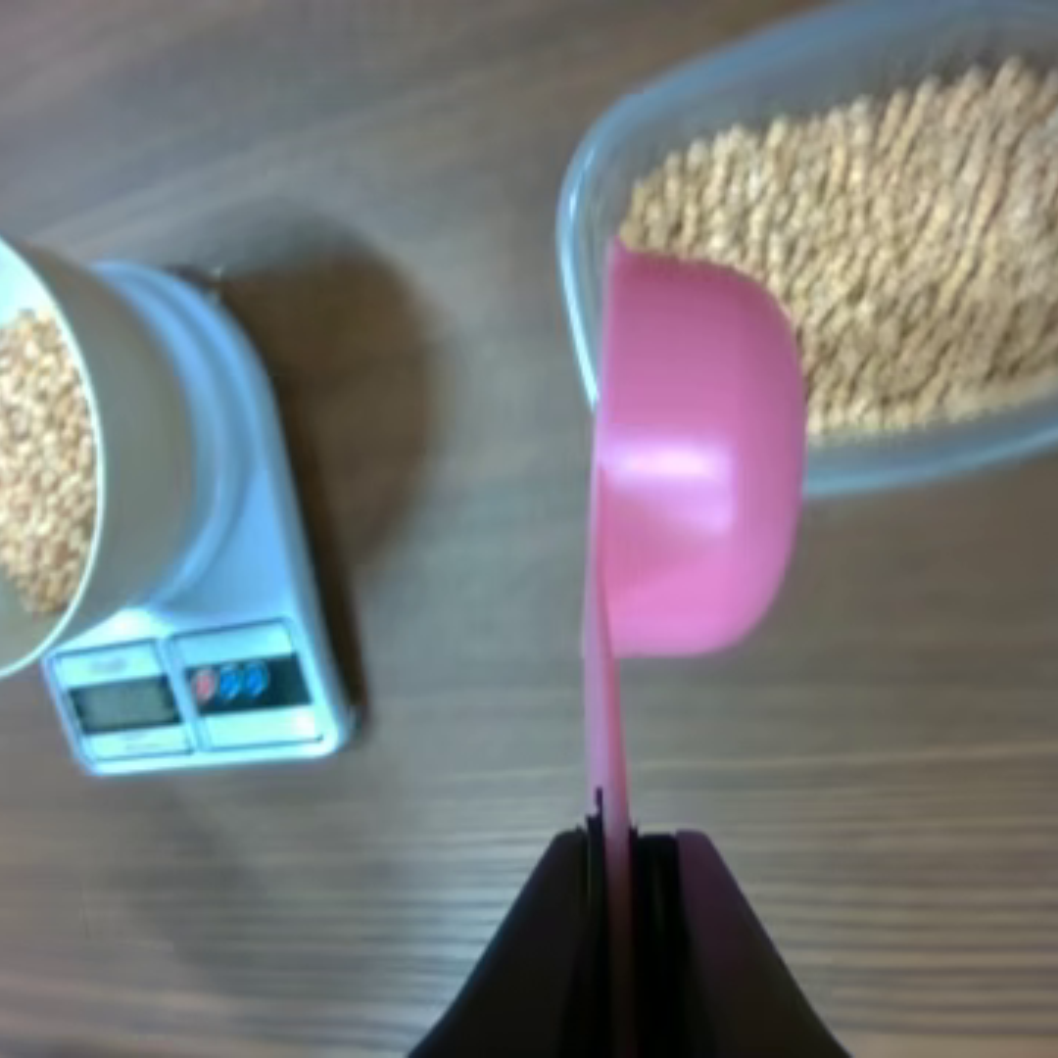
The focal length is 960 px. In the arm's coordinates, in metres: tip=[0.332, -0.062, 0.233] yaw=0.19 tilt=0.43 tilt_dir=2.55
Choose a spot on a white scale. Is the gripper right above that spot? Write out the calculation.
White scale: pixel (195, 686)
Where the gripper would land: (862, 544)
Gap right in the picture ≈ -0.279 m
Gap up in the picture ≈ -0.076 m
Picture right, in the arm's axes = (cos(yaw), sin(yaw)) = (cos(0.19), sin(0.19)) = (0.982, 0.189)
Picture up, in the arm's axes = (-sin(yaw), cos(yaw)) = (-0.189, 0.982)
Move = gap right × picture right + gap up × picture up = -0.279 × (0.982, 0.189) + (-0.076) × (-0.189, 0.982) = (-0.260, -0.127) m
Goal = tip + move = (0.332, -0.062) + (-0.260, -0.127) = (0.072, -0.189) m
Length of the move = √((-0.260)² + (-0.127)²) = 0.289 m
Lined up (within 0.02 m)? 0.289 ≥ 0.02, so no
